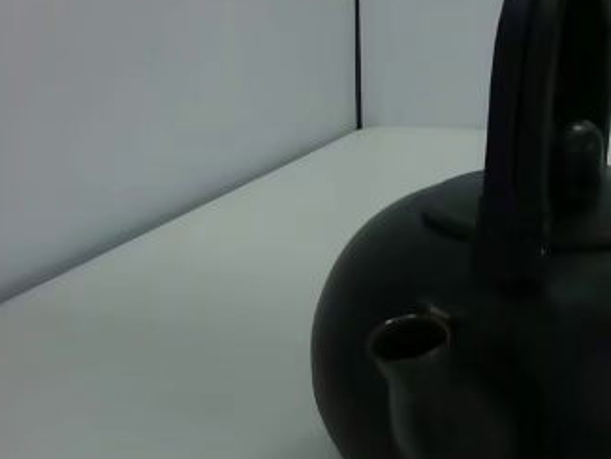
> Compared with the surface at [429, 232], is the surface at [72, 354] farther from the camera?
yes
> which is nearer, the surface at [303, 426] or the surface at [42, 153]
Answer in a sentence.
The closer one is the surface at [303, 426].
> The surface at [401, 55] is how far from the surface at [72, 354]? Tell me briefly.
About 16.3 in, straight-line.
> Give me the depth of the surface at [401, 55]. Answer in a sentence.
It's about 31.5 in away.
